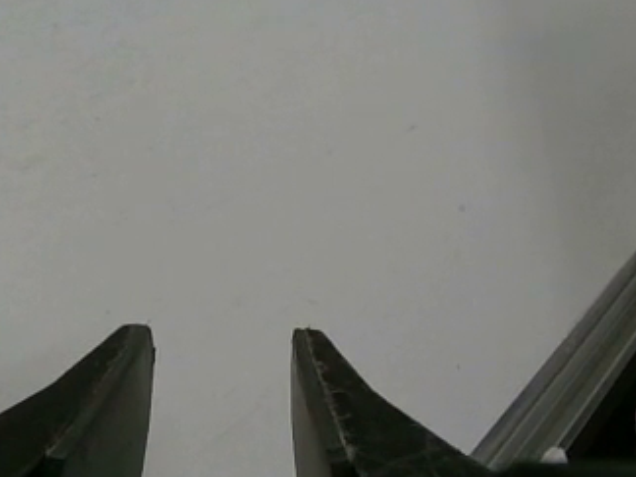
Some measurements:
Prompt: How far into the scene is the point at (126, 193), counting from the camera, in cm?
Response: 26.0 cm

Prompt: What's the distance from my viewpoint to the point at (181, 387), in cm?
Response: 26.6 cm

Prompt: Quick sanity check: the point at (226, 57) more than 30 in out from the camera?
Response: no

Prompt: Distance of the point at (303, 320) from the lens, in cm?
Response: 31.3 cm

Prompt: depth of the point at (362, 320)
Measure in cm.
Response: 33.9 cm

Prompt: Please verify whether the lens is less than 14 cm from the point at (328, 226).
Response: no

